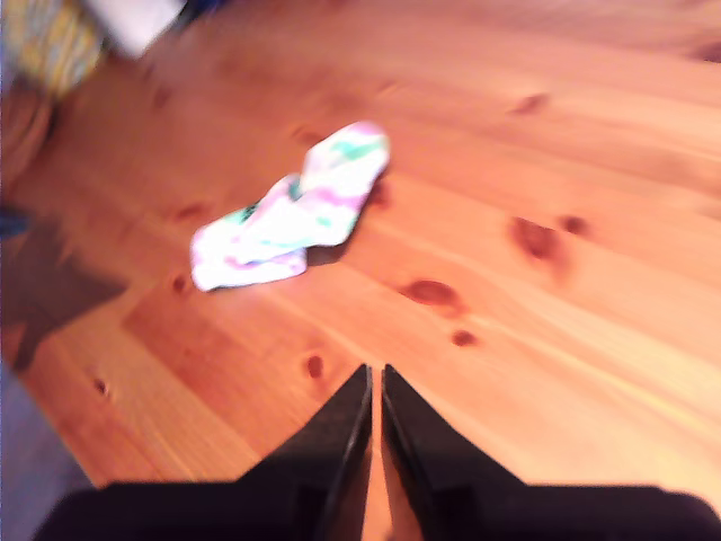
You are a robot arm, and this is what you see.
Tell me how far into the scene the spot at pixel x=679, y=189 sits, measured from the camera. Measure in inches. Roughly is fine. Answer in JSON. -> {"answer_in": 14}
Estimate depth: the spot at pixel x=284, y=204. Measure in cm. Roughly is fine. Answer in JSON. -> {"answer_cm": 38}
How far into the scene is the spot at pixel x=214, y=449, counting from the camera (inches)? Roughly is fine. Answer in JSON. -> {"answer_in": 14}
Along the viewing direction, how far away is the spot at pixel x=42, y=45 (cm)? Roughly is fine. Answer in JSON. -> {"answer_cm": 70}
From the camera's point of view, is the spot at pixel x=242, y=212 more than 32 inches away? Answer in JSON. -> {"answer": false}
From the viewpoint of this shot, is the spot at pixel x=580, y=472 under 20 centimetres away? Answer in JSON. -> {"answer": false}
